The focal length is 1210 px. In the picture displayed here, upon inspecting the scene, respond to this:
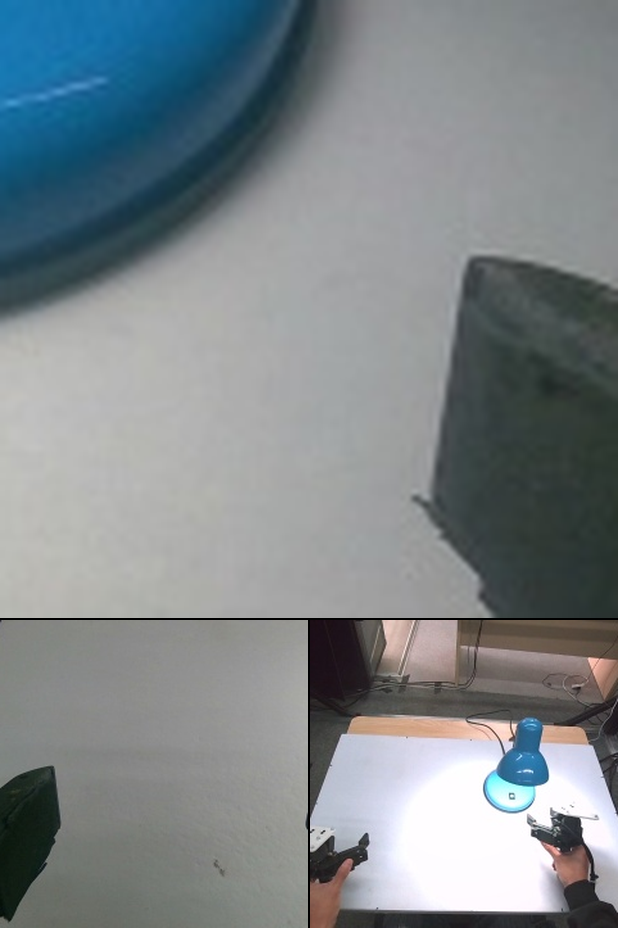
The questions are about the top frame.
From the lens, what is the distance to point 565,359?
0.090 m

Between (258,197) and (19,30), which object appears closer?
(19,30)

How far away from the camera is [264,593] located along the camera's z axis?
0.446 feet

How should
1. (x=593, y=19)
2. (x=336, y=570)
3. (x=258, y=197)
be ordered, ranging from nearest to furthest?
(x=336, y=570) → (x=258, y=197) → (x=593, y=19)

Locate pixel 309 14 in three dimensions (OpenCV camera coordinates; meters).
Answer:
(-0.001, -0.045, 0.194)

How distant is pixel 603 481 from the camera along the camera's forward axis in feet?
0.286

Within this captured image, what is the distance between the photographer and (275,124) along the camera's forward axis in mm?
179

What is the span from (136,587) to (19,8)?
0.073 meters

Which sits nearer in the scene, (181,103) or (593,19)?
(181,103)

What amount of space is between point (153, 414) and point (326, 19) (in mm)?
77

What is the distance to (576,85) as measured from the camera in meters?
0.193

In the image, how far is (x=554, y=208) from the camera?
178mm

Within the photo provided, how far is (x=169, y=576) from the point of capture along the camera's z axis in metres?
0.135

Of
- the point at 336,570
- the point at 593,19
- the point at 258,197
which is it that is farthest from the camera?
the point at 593,19

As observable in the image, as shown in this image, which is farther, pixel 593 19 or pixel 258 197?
pixel 593 19

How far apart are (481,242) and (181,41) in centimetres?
4.8

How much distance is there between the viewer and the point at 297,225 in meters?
0.169

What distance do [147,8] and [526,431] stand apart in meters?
0.085

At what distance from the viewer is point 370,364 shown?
0.157 m

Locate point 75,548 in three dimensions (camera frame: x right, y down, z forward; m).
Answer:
(-0.026, 0.027, 0.135)

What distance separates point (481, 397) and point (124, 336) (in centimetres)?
6.5

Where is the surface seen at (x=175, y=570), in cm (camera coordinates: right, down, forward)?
(-1.5, 2.9, 13.6)
